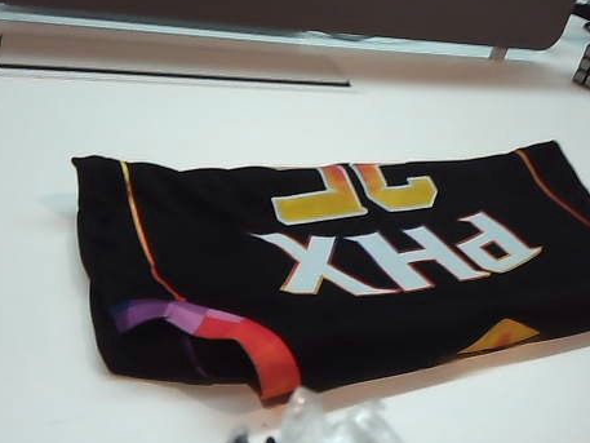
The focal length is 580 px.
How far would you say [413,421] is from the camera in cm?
30.1

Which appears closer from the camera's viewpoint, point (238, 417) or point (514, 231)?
point (238, 417)

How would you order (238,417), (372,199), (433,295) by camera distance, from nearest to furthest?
(238,417)
(433,295)
(372,199)

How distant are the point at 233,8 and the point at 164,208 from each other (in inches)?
16.20

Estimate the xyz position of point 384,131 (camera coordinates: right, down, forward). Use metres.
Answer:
(0.092, -0.094, 0.603)

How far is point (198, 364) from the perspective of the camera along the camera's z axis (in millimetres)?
290

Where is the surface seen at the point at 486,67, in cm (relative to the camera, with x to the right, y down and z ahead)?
(28.4, -22.9, 86.7)

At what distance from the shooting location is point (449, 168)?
1.687 feet

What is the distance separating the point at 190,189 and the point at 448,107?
0.400 meters

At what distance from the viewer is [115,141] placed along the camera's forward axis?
484 mm

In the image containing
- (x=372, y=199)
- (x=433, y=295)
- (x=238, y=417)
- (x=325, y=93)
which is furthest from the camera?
(x=325, y=93)

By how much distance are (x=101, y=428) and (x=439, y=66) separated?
0.704 meters

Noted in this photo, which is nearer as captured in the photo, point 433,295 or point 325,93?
point 433,295

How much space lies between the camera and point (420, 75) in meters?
0.777

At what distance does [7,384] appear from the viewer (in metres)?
0.279

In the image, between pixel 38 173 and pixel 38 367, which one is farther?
pixel 38 173

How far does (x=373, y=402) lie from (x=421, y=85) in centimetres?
52.5

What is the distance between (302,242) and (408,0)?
517mm

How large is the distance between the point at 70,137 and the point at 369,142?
0.888 feet

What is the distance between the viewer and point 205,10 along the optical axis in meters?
0.712

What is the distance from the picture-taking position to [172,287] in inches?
12.48

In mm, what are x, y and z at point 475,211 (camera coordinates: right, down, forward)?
(150, -9, 483)

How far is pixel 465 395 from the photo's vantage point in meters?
0.323
